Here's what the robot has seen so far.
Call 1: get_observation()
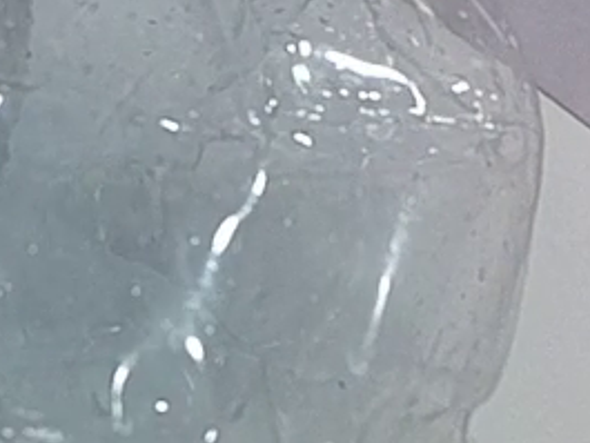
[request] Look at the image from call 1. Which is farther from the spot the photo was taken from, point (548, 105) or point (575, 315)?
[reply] Point (548, 105).
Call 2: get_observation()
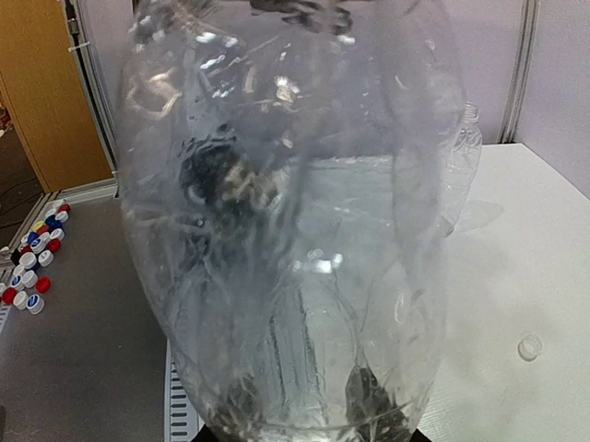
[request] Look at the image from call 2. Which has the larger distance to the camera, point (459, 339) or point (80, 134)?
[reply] Point (80, 134).
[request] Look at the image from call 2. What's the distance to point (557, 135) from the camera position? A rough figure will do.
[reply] ~556 mm.
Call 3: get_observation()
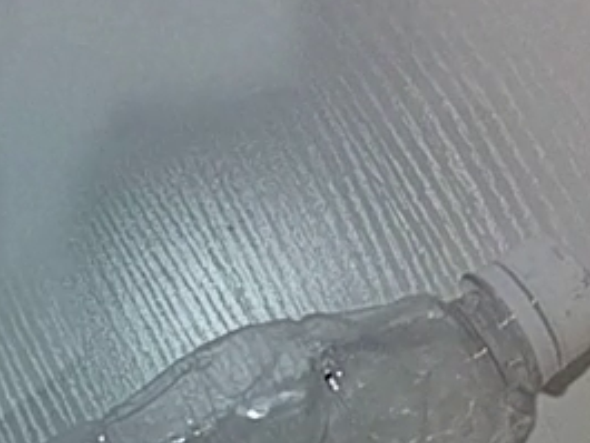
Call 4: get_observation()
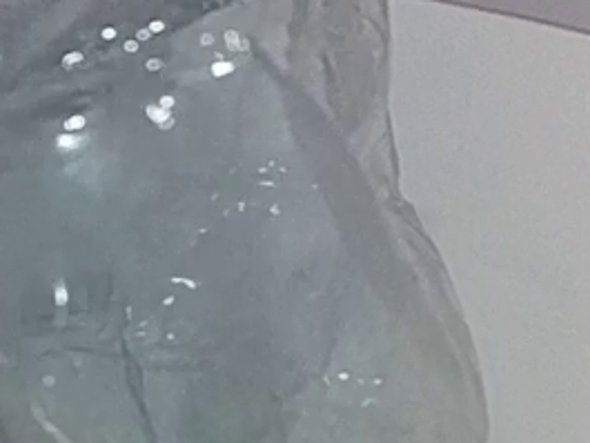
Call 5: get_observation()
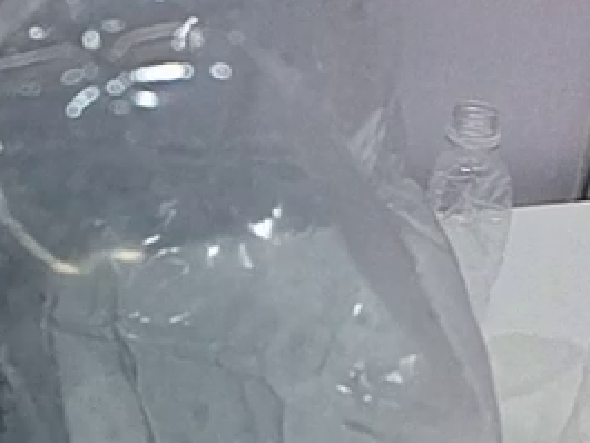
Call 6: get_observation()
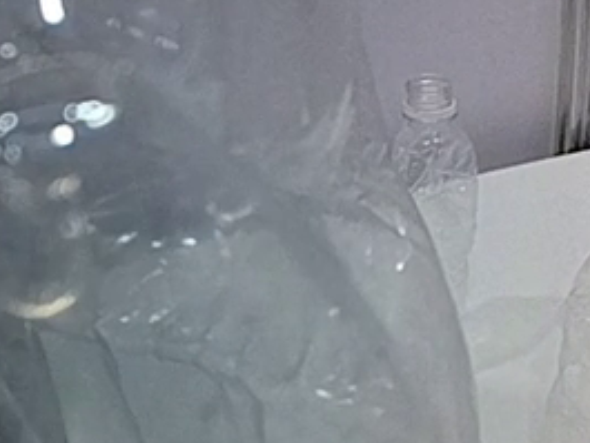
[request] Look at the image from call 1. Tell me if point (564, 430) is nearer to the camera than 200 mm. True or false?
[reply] False.
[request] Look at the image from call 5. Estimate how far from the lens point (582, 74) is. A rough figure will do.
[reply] ~850 mm.
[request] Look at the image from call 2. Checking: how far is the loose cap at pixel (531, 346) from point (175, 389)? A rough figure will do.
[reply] ~429 mm.
